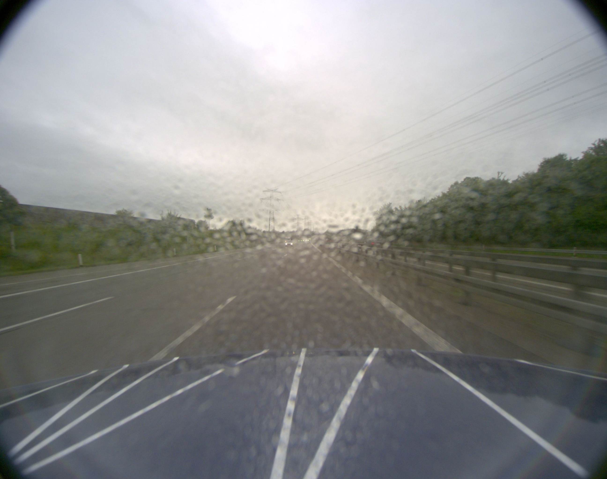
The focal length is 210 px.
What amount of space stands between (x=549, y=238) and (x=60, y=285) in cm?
4800

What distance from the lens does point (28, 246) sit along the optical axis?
17803 millimetres

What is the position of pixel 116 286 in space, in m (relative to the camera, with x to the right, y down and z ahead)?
(-7.58, 1.81, 8.58)

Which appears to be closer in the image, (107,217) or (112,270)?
(112,270)

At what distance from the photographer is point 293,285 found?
7799 mm

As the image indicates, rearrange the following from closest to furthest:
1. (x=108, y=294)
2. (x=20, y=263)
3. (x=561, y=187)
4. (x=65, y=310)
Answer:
(x=65, y=310) → (x=108, y=294) → (x=20, y=263) → (x=561, y=187)

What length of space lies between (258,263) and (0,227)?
18.9 meters

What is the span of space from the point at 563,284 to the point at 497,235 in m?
40.2

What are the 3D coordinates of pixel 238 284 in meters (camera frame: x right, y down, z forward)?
(-2.56, 1.66, 8.29)

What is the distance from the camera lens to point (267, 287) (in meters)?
7.60

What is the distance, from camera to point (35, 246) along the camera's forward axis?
18300 mm

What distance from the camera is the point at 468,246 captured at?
36.1m

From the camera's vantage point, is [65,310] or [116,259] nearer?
[65,310]

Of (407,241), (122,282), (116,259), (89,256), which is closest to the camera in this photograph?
(122,282)

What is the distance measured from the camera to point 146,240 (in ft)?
96.9

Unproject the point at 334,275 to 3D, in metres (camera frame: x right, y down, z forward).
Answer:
(1.39, 1.54, 9.83)

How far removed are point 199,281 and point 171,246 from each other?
27874 mm

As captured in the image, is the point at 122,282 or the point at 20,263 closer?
the point at 122,282

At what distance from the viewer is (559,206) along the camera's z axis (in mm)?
30421

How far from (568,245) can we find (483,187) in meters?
15.4

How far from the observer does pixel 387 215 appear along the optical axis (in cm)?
7497

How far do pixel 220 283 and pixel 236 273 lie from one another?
250 centimetres

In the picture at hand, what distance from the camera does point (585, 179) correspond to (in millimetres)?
27527
